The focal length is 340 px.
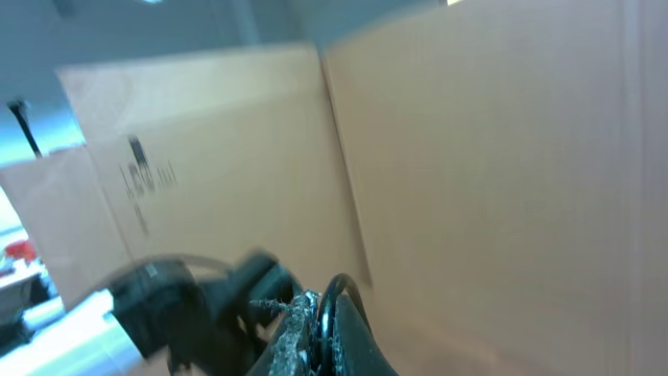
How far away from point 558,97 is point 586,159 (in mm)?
101

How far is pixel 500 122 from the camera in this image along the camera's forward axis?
595 millimetres

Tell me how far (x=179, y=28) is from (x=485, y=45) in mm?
4544

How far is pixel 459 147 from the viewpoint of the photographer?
0.68 metres

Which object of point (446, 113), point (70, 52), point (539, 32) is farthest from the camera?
point (70, 52)

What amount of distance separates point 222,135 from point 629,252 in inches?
34.91

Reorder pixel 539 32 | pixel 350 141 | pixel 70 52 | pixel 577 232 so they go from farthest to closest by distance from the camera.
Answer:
pixel 70 52, pixel 350 141, pixel 577 232, pixel 539 32

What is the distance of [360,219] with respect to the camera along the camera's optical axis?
107.5 centimetres

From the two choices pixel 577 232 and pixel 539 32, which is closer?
pixel 539 32

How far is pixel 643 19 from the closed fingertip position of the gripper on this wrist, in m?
0.55

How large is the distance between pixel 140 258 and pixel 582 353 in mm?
957

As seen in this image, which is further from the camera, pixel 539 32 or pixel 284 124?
pixel 284 124

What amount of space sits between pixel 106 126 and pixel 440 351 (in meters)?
0.95

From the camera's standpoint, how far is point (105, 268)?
78.9 cm

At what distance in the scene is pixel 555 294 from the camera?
610 mm

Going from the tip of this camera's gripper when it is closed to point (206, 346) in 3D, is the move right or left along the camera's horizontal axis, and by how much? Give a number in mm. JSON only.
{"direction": "left", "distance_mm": 115}

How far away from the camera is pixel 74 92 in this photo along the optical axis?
0.75 metres

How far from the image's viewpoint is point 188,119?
0.88 m

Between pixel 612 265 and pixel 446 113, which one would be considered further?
pixel 446 113

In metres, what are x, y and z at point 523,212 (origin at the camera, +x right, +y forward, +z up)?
(0.349, 0.612, -0.048)

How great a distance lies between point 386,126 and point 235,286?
23.95 inches

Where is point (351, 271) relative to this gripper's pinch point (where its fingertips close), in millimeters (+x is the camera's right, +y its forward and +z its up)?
(68, 1050, -251)

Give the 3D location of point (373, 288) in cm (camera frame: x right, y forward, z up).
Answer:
(14.2, 114.4, -34.6)

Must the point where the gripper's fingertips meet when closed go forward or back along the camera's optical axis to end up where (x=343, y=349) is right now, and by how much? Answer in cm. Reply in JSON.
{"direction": "back", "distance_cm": 3.2}

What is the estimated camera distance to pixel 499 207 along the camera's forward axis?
25.56 inches

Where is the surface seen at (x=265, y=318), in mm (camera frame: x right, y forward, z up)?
(-66, 341, -133)

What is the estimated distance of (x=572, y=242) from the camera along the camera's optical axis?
1.832 ft
